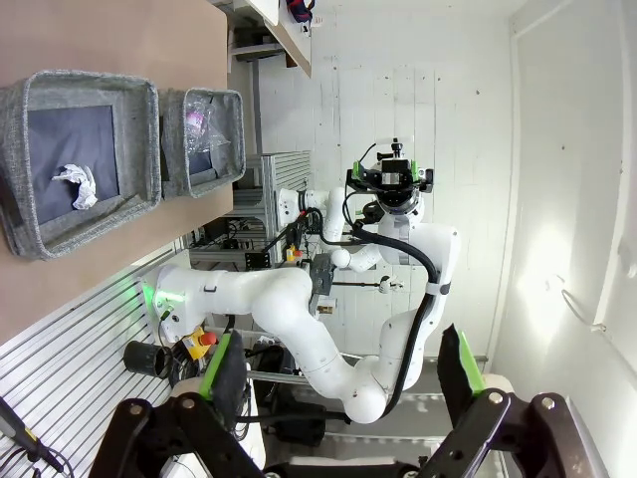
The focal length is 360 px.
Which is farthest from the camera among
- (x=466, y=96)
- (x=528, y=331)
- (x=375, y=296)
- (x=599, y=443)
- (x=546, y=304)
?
(x=375, y=296)

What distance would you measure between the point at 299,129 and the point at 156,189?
3142mm

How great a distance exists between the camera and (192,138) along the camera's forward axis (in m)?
0.716

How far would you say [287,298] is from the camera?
2.680ft

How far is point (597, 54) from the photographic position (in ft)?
4.920

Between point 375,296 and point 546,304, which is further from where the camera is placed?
point 375,296

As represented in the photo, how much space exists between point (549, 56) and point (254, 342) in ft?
9.984

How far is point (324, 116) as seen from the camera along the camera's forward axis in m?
3.442

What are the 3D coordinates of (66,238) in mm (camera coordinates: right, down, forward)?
(-338, -8, 394)

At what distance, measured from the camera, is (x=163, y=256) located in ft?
3.075

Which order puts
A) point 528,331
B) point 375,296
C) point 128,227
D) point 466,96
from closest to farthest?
point 128,227 → point 528,331 → point 466,96 → point 375,296

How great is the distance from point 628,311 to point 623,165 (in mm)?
782

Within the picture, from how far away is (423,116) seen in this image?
10.667 feet

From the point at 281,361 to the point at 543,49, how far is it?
10.106 ft

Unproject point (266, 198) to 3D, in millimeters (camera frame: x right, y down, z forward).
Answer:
(-312, -257, 2007)

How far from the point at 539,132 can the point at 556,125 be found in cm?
32.0

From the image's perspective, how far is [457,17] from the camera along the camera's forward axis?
2.866 meters

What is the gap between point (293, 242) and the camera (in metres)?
2.132

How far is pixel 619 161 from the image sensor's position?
4.882 ft

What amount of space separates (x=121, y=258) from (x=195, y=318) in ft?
1.222

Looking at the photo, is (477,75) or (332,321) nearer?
(477,75)

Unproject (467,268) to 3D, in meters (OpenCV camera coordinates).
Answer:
(1.511, 0.248, 3.554)

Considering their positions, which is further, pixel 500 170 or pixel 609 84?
pixel 500 170
